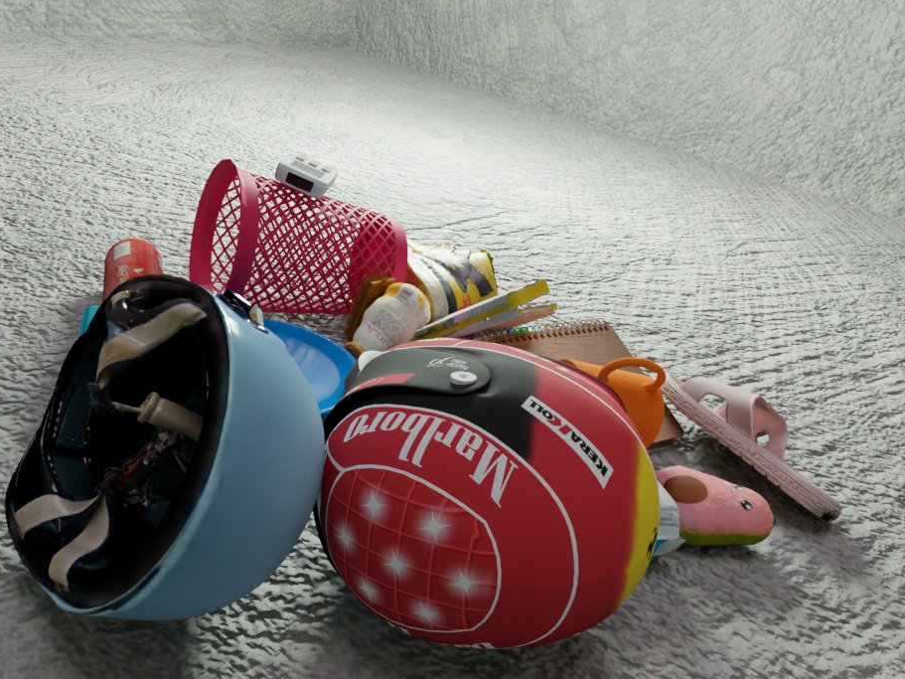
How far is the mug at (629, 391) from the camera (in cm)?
87.7
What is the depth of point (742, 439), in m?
0.924
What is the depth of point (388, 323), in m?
1.003
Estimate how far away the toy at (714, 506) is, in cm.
83.3
